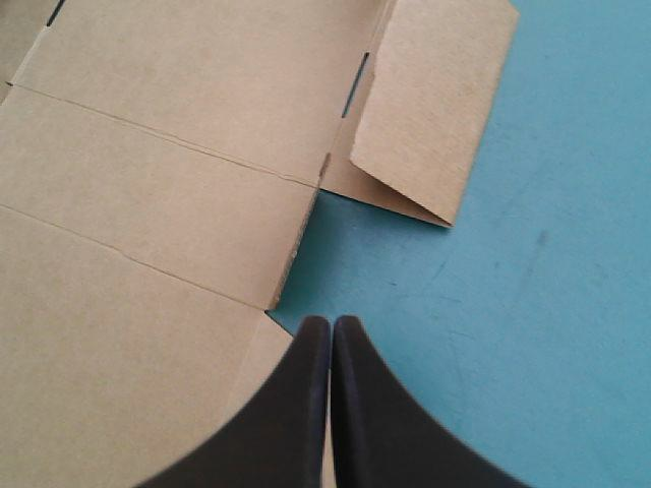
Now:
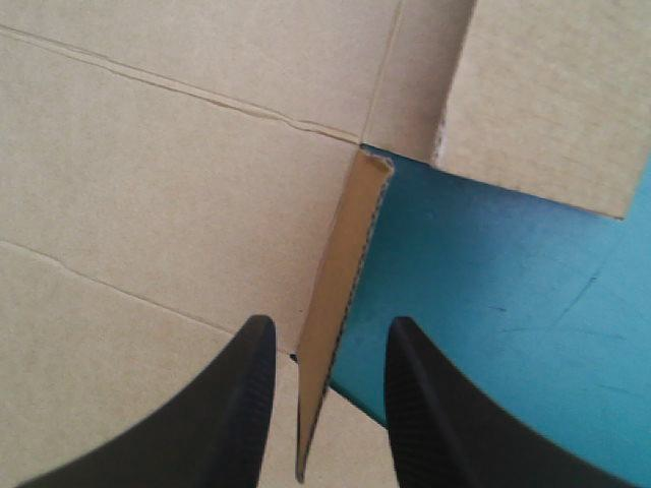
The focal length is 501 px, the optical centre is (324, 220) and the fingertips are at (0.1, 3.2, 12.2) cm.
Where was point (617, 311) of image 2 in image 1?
[456, 285]
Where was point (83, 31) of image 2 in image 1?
[166, 123]
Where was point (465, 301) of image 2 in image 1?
[373, 279]
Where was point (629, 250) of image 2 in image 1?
[460, 250]
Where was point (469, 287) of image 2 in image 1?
[375, 271]
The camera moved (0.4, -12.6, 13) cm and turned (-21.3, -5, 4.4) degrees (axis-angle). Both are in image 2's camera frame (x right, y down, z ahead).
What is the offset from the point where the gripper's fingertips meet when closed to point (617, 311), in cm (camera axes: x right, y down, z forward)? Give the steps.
Same point in image 1: (456, 285)
Lens distortion: small
Without the rotation = (456, 285) rotated by (21.3, 5, -4.4) degrees = (506, 82)
Shift in y = 82 - 311 = -229 px
Pixels from centre = 82 - 220 = -138 px
Depth = (focal length * move down - pixels from centre * move ahead) / shift = (501 * (-12.6) - (-138) * 13) / (-229) = (-6312.6 - (-1794)) / (-229) = -4518.6 / (-229) = 19.7 cm
Right of the camera = (x - centre x) * depth / focal length = (617 - 324) * 19.7 / 501 = 11.5 cm
Down from the camera = (y - centre y) * depth / focal length = (311 - 220) * 19.7 / 501 = 3.6 cm
Offset = (right, down, depth) - fingertips = (11.5, 3.6, 19.7) - (0.1, 3.2, 12.2) = (11.4, 0.4, 7.5) cm
If I closed now, would that point be between the fingertips? no
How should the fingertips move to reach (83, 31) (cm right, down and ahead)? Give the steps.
Same point in image 1: (166, 123)
Lens distortion: small
Without the rotation = (166, 123) rotated by (21.3, 5, -4.4) degrees = (178, -77)
Shift in y = -77 - 31 = -108 px
Pixels from centre = -77 - 220 = -297 px
Depth = (focal length * move down - pixels from centre * move ahead) / shift = (501 * (-12.6) - (-297) * 13) / (-108) = (-6312.6 - (-3861)) / (-108) = -2451.6 / (-108) = 22.7 cm
Right of the camera = (x - centre x) * depth / focal length = (83 - 324) * 22.7 / 501 = -10.9 cm
Down from the camera = (y - centre y) * depth / focal length = (31 - 220) * 22.7 / 501 = -8.6 cm
Offset = (right, down, depth) - fingertips = (-10.9, -8.6, 22.7) - (0.1, 3.2, 12.2) = (-11.0, -11.8, 10.5) cm
If I closed now, would that point be between the fingertips? no
